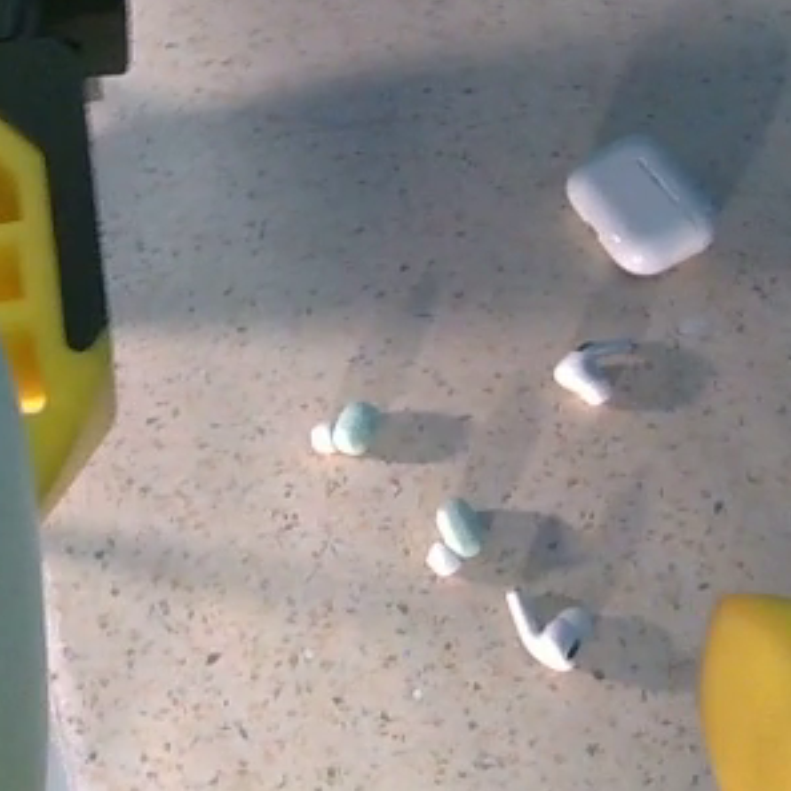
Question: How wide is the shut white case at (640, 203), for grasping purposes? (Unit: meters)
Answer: 0.056

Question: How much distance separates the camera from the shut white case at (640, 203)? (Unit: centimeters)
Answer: 41.9

